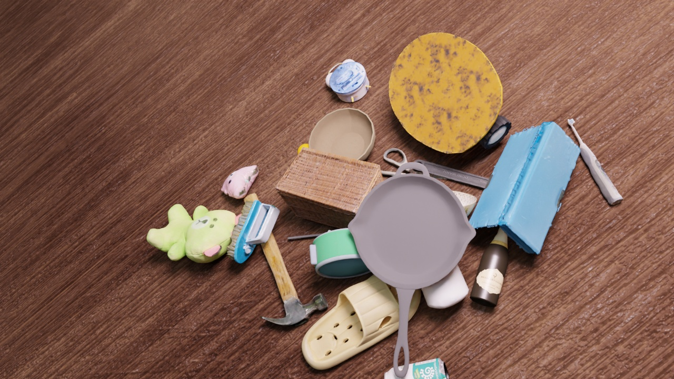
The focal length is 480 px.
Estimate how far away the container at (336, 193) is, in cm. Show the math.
Opposite edges: (276, 189), (383, 178)
Physical span across the view: about 21.9 cm
Apparent span = sqrt((383 - 276)^2 + (189 - 178)^2) = 108 px
Distance from the camera = focal length * physical span / apparent span = 480 * 21.9 / 108 = 97.3 cm
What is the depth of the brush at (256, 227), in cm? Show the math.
Opposite edges: (264, 203), (238, 263)
Physical span across the view: about 13.7 cm
Apparent span = sqrt((264 - 238)^2 + (263 - 203)^2) = 65 px
Distance from the camera = focal length * physical span / apparent span = 480 * 13.7 / 65 = 101.2 cm
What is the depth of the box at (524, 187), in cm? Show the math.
Opposite edges: (557, 124), (506, 233)
Physical span across the view: about 21.7 cm
Apparent span = sqrt((557 - 506)^2 + (233 - 124)^2) = 120 px
Distance from the camera = focal length * physical span / apparent span = 480 * 21.7 / 120 = 86.8 cm
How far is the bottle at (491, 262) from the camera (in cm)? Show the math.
Opposite edges: (503, 231), (482, 304)
Physical span across the view: about 13.6 cm
Apparent span = sqrt((503 - 482)^2 + (304 - 231)^2) = 76 px
Distance from the camera = focal length * physical span / apparent span = 480 * 13.6 / 76 = 85.9 cm
